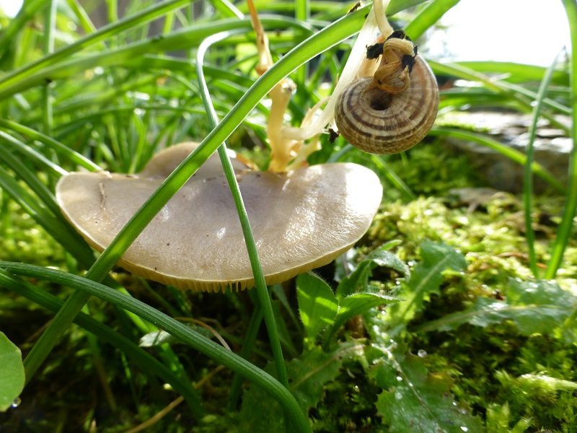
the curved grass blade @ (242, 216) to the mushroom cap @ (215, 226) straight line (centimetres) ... 1.3
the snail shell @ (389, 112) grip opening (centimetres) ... 1.5
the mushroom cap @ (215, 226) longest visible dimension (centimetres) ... 4.9
